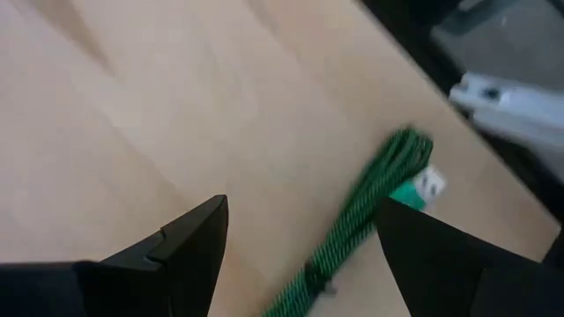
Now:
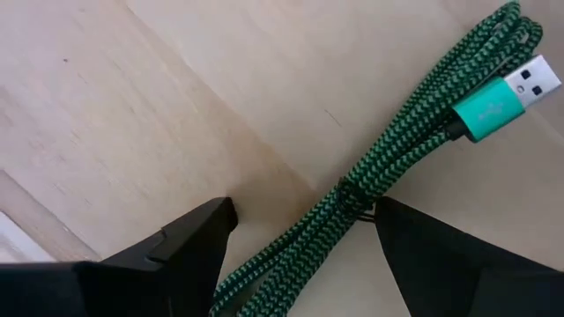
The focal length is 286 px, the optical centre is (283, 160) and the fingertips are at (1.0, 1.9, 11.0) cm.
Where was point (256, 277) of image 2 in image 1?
out of view
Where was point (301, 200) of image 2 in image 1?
[259, 296]
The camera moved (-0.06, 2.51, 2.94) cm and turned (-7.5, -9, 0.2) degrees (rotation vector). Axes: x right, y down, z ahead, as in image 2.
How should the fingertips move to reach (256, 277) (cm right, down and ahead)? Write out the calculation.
In image 1: out of view, so can't triangulate
Estimated depth ~ 10.4 cm
Right of the camera = (x - centre x) * depth / focal length = (256 - 283) * 10.4 / 286 = -1.0 cm
Down from the camera = (y - centre y) * depth / focal length = (277 - 160) * 10.4 / 286 = 4.3 cm
Offset = (right, down, depth) - fingertips = (-1.0, 4.3, 10.4) - (1.0, 1.9, 11.0) = (-2.0, 2.4, -0.6) cm
Between the fingers? no
